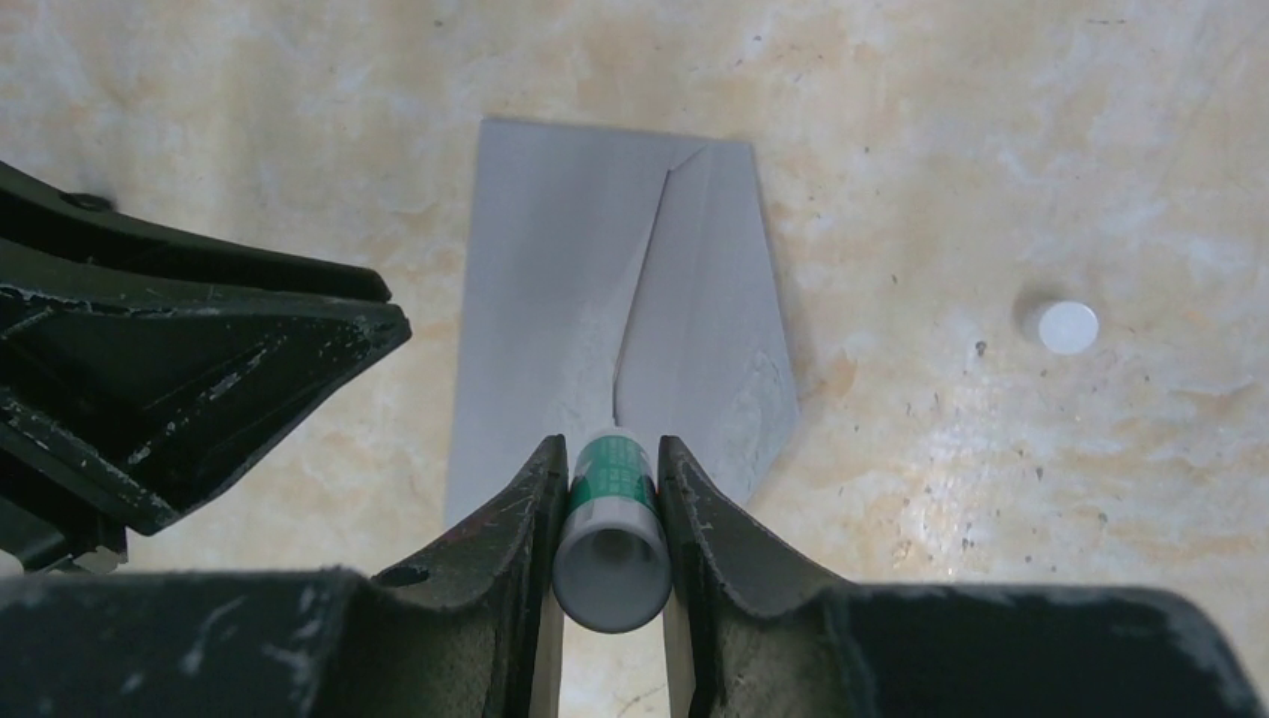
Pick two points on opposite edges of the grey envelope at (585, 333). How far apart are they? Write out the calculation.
Actual span: about 15.7 cm
Edges: (462, 322), (786, 351)
Apparent span = sqrt((786 - 462)^2 + (351 - 322)^2) = 325 px
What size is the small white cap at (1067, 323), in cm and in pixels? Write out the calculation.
Actual span: about 1.9 cm
Edges: (1067, 301), (1067, 353)
Apparent span = 353 - 301 = 52 px
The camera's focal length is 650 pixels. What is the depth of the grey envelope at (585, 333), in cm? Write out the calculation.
Depth = focal length * actual span / apparent span = 650 * 15.7 / 325 = 31.4 cm
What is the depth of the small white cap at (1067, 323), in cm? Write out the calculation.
Depth = focal length * actual span / apparent span = 650 * 1.9 / 52 = 23.8 cm
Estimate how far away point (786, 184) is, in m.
0.276
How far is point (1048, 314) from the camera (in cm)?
23.9
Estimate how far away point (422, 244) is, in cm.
32.3
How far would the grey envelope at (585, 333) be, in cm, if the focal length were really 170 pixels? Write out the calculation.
Depth = focal length * actual span / apparent span = 170 * 15.7 / 325 = 8.2 cm
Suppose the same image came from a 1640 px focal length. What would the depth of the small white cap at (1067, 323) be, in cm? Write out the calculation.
Depth = focal length * actual span / apparent span = 1640 * 1.9 / 52 = 59.9 cm
